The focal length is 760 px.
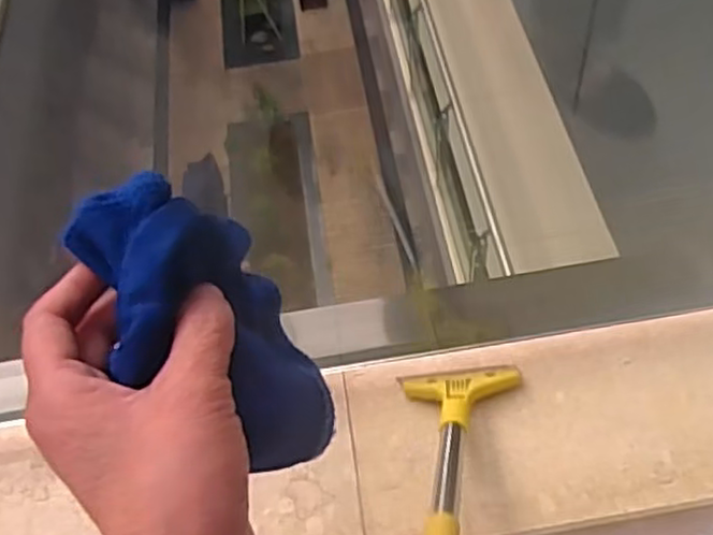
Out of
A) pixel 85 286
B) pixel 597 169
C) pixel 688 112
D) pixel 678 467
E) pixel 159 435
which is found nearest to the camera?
pixel 159 435

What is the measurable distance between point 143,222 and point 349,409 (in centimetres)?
39.3

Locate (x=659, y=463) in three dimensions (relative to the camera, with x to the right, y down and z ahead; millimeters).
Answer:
(238, 154, 587)

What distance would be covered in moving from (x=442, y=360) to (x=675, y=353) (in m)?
0.20

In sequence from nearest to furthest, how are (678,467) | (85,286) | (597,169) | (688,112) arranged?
(85,286) → (678,467) → (688,112) → (597,169)

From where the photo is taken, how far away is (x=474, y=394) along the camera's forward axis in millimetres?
614

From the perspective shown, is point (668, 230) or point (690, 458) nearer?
point (690, 458)

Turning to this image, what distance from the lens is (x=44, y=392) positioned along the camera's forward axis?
0.847 feet

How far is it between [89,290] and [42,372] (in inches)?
1.89

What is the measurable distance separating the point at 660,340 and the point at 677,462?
110 mm

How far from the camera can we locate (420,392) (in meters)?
0.63

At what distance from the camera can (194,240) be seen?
0.29 metres

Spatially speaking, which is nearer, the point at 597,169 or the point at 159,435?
the point at 159,435

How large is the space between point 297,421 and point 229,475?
93mm

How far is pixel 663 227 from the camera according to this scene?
0.95 meters

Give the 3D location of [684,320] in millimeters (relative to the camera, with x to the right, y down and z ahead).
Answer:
(288, 47, 655)

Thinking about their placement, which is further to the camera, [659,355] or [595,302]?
[595,302]

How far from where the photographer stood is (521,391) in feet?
2.09

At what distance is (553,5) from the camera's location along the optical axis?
182.5 cm

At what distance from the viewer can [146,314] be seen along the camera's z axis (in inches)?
10.31

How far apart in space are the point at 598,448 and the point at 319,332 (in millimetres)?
251

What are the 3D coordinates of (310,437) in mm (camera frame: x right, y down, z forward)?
(-21, 80, 357)

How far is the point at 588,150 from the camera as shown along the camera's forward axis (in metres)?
1.76
